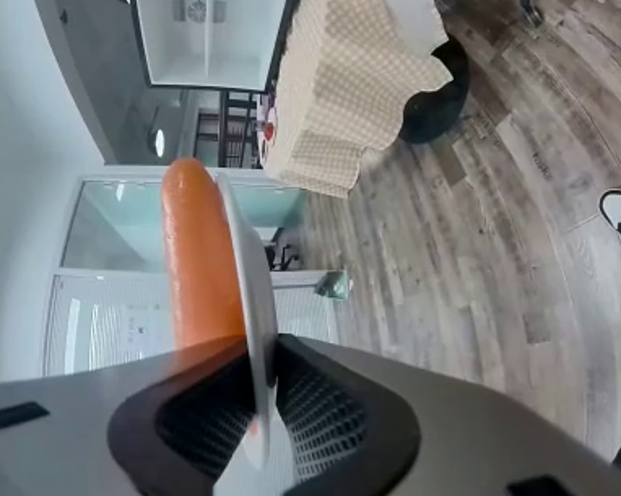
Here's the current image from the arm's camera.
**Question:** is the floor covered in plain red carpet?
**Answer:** No, the floor has a wood-plank look.

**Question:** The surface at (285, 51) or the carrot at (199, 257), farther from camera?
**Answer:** The surface at (285, 51).

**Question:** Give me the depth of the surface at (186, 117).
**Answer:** 4.20 metres.

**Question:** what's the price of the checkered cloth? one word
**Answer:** Unknown

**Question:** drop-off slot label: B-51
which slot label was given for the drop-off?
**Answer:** The drop-off slot label is B-51.

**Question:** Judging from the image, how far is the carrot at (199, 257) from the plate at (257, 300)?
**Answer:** 0.03 metres.

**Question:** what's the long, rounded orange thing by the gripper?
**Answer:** It looks like a carrot, possibly a toy one.

